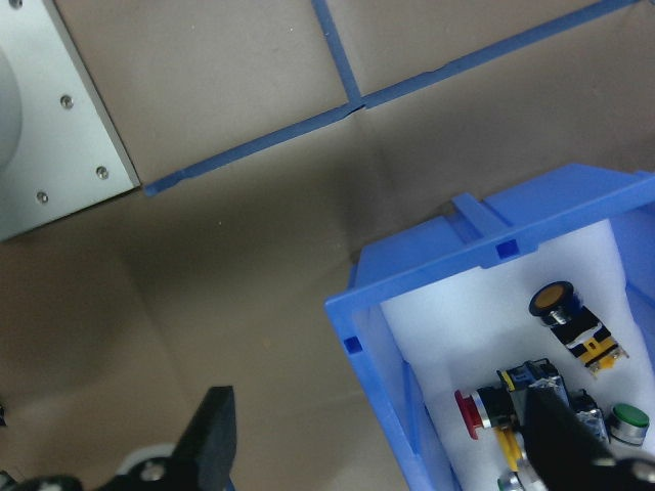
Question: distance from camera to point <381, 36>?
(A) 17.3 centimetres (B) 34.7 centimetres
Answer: B

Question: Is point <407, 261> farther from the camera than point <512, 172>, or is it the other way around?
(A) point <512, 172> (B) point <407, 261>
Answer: A

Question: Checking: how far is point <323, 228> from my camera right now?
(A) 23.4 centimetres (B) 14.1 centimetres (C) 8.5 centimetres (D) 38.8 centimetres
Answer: D

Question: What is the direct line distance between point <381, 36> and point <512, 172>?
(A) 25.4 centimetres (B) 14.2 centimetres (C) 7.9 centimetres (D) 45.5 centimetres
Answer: B

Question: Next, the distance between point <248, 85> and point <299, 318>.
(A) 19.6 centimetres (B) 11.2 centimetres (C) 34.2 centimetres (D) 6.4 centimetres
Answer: A

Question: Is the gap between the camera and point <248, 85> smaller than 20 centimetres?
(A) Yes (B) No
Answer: B

